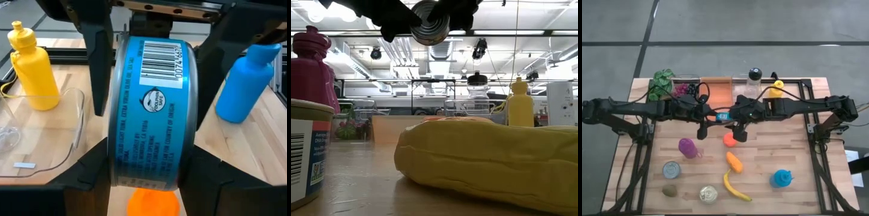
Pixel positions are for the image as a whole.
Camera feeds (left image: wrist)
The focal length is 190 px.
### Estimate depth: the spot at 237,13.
About 4.3 inches

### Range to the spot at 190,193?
About 3.2 inches

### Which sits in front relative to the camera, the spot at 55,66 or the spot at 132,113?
The spot at 132,113

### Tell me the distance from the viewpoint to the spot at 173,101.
About 3.0 inches

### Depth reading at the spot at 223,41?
About 4.7 inches

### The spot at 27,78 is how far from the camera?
About 14.9 inches

